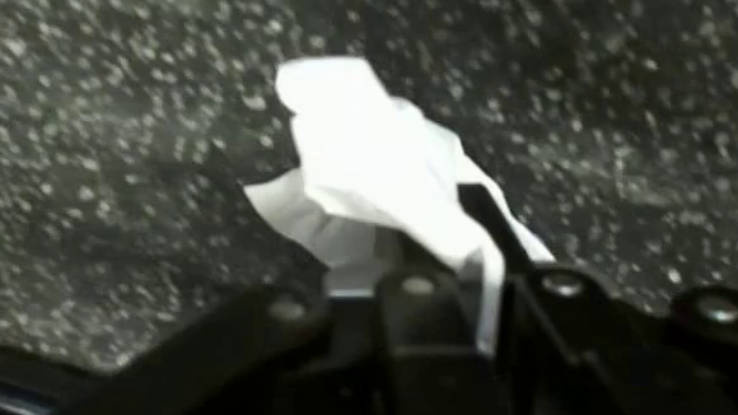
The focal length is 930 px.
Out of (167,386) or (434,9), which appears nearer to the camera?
(167,386)

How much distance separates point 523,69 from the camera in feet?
0.588

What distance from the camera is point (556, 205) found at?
7.65 inches

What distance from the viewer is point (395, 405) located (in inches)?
3.85

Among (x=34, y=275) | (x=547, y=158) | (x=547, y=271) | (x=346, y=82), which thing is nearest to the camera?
(x=547, y=271)

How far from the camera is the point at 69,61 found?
18.5 cm

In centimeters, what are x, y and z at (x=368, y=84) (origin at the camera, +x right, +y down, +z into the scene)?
(0.0, -2.2, 16.8)

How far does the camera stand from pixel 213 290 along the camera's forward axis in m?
0.212

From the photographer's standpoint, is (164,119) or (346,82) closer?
(346,82)

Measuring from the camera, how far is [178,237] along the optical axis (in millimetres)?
205

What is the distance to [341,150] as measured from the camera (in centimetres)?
15.8

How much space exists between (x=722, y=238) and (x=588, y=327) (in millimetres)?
84

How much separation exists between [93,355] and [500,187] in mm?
107

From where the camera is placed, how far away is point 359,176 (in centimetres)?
15.6

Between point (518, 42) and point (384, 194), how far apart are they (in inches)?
1.73

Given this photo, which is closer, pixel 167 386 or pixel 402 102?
pixel 167 386

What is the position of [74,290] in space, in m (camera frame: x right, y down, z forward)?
(-0.069, 0.020, 0.215)

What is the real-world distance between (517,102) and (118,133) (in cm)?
8.2

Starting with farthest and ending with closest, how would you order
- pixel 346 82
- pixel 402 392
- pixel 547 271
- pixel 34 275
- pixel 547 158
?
1. pixel 34 275
2. pixel 547 158
3. pixel 346 82
4. pixel 547 271
5. pixel 402 392

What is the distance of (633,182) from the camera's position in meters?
0.190

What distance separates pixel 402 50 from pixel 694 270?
76 mm

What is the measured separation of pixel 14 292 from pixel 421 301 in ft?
0.422

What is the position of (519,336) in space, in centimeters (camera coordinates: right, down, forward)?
(2.1, 1.8, 13.9)
